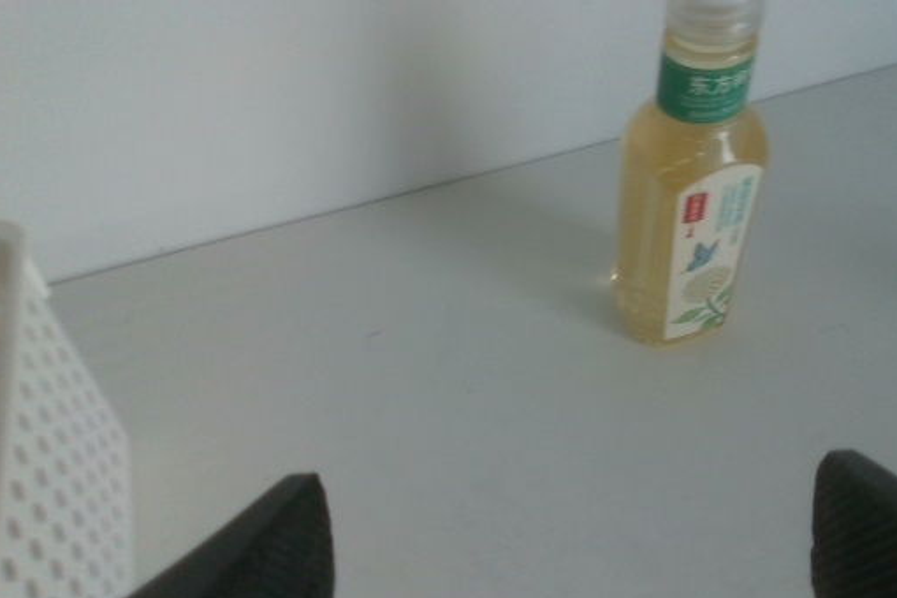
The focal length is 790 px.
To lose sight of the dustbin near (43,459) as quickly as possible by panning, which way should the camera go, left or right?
right
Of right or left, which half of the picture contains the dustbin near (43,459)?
left
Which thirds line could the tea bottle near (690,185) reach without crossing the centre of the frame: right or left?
right
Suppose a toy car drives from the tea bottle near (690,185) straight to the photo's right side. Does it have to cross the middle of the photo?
no
